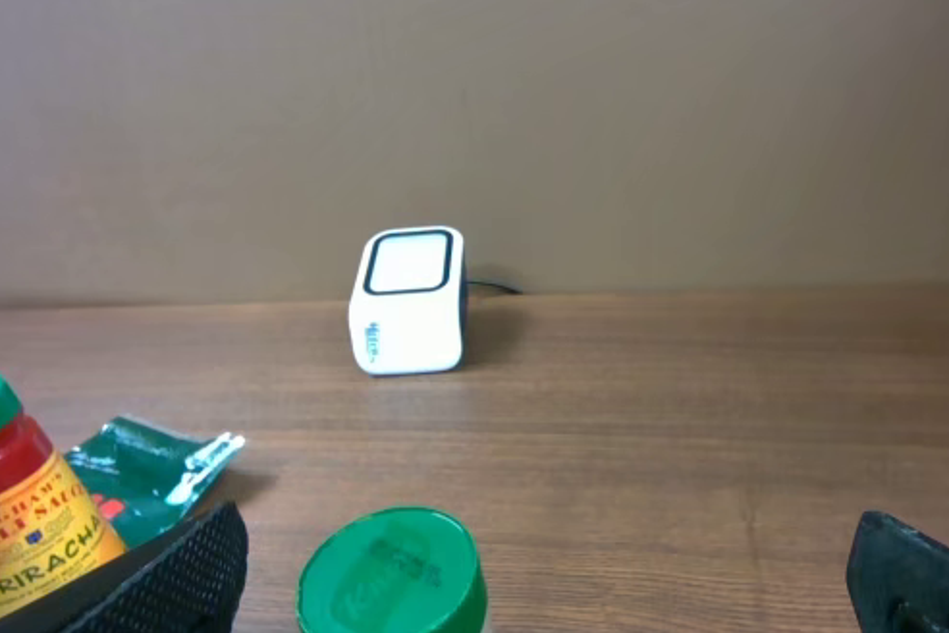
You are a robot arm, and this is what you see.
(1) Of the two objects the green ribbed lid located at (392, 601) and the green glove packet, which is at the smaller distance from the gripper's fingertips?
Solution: the green ribbed lid
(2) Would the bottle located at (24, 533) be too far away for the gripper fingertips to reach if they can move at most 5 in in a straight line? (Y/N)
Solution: Y
